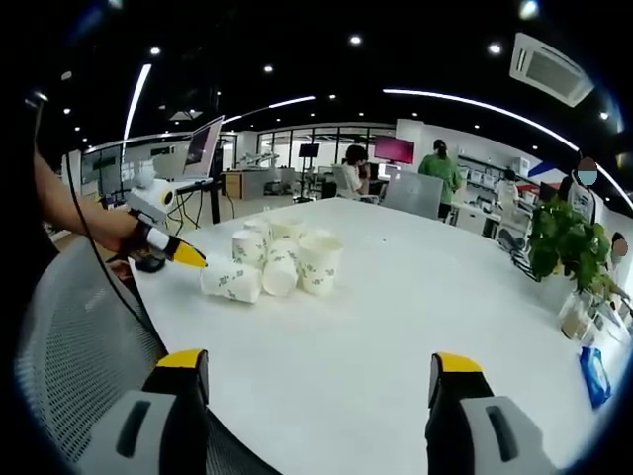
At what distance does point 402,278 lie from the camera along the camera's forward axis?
332 millimetres

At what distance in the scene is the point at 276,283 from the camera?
0.279 meters

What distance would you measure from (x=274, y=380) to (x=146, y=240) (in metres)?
0.238

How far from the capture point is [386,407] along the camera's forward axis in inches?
5.53

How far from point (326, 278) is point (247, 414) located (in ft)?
0.672

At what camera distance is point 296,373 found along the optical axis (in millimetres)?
175

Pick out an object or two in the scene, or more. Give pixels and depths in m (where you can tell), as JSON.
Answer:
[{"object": "bare table", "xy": [414, 296], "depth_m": 0.291}, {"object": "black mouse", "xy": [149, 263]}, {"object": "grey mesh chair", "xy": [79, 327]}]

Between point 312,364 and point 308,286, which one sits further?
point 308,286

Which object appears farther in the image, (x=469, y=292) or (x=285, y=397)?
(x=469, y=292)

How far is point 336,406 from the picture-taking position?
0.144 metres

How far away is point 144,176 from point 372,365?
39.5cm

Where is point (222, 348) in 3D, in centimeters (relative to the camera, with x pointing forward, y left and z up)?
(18.9, 10.2, -11.7)

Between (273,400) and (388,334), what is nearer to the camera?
(273,400)

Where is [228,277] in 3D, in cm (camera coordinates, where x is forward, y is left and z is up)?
(25.3, 11.3, -4.8)

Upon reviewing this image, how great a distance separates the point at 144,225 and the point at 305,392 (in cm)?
28.1

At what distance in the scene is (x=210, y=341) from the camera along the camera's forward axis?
193 millimetres

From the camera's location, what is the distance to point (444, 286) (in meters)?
0.313

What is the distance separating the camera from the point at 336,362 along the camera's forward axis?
0.190 m
